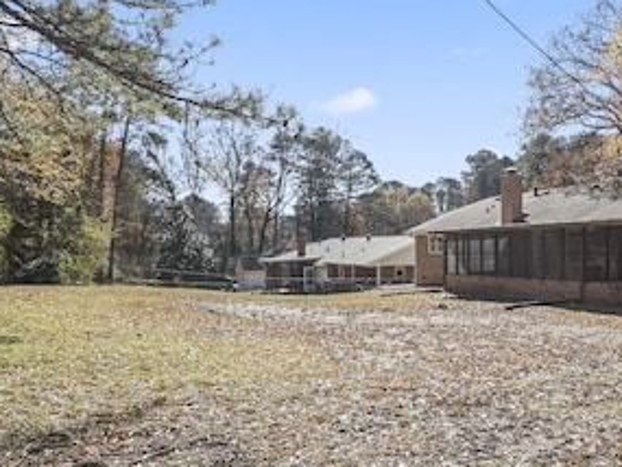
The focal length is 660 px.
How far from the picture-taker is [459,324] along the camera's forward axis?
41.6 feet

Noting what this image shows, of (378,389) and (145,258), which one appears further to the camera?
(145,258)

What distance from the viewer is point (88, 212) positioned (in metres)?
28.0

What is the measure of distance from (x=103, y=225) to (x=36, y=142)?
19976 mm

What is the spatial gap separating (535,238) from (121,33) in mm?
16899

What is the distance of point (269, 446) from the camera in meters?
4.96

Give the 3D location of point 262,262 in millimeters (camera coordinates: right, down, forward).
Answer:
(-2480, 1793, 40154)

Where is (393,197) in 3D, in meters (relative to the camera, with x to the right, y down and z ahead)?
(8.67, -3.56, 66.01)

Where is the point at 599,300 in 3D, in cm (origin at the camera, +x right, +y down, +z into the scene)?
(802, 186, 1710)

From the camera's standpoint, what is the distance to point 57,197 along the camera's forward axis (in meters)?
20.4

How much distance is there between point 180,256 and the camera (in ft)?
127

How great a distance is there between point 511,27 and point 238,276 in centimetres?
3014

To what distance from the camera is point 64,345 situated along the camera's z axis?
28.7 ft

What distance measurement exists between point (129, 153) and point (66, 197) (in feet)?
67.1

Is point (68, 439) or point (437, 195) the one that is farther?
point (437, 195)

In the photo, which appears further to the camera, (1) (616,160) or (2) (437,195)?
(2) (437,195)

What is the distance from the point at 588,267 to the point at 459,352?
1075 centimetres

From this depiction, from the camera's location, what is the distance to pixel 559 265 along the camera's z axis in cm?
1910

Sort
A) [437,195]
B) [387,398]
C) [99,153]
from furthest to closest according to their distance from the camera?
[437,195] > [99,153] > [387,398]

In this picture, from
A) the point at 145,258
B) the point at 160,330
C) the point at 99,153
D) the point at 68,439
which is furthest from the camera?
the point at 145,258

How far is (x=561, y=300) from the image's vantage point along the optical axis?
17927 mm

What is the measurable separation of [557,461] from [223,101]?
405 cm

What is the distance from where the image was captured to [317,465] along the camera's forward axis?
4.51m
